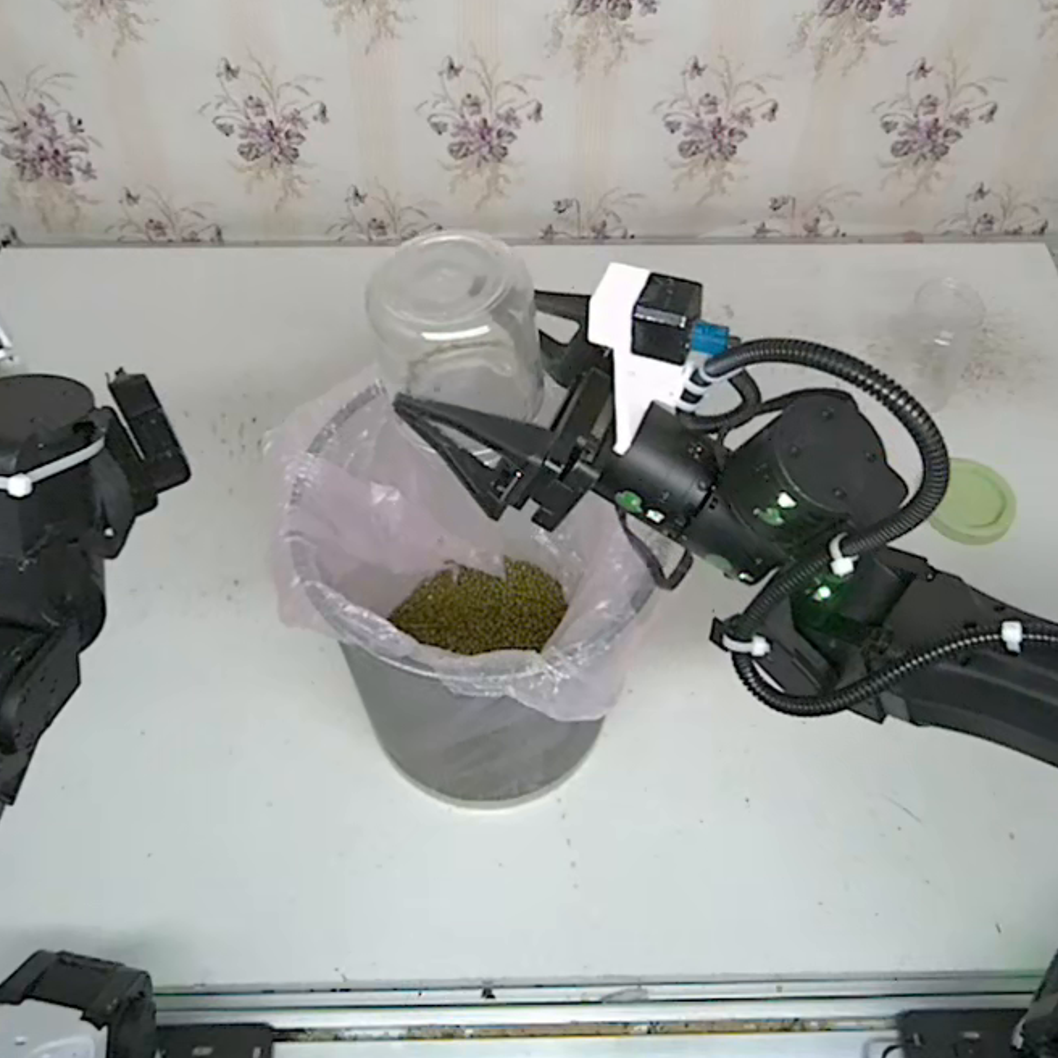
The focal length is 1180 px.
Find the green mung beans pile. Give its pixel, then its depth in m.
(508, 605), 0.925 m
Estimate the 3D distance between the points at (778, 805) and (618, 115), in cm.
64.7
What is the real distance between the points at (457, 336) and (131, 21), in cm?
68.5
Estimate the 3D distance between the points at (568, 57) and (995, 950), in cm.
80.7
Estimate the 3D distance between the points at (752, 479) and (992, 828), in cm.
48.5
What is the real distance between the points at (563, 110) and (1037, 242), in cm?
54.1
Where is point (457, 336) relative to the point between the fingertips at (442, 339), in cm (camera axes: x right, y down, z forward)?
1.0, -0.1, -6.0
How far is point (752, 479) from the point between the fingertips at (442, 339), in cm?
17.4
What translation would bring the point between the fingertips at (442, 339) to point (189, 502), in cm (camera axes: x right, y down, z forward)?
-14.5, 9.1, 5.0
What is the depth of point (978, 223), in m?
1.28
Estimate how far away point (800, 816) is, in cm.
86.0
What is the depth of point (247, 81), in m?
1.12
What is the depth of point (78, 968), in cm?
67.9
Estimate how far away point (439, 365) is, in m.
0.65
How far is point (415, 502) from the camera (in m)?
0.85
